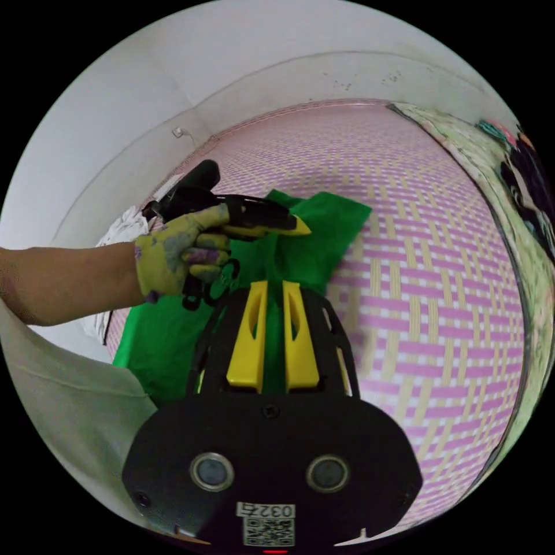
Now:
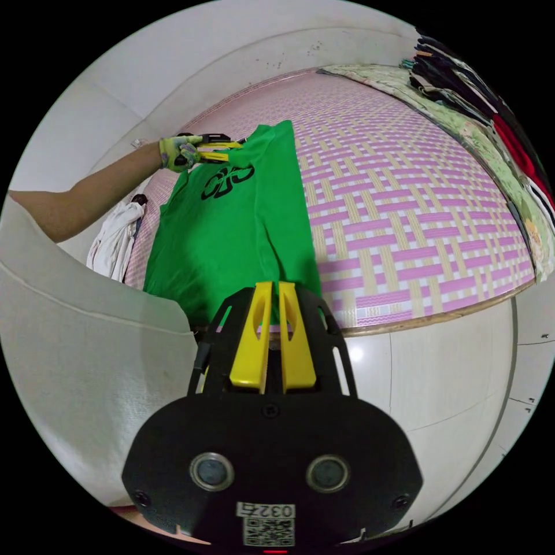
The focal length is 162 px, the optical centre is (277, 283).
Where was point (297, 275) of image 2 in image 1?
hidden
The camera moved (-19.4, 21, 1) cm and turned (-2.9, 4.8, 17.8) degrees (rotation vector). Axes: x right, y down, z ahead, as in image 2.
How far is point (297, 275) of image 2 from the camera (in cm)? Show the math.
Same point in image 1: hidden, so can't triangulate
Estimated depth ≈ 38.5 cm
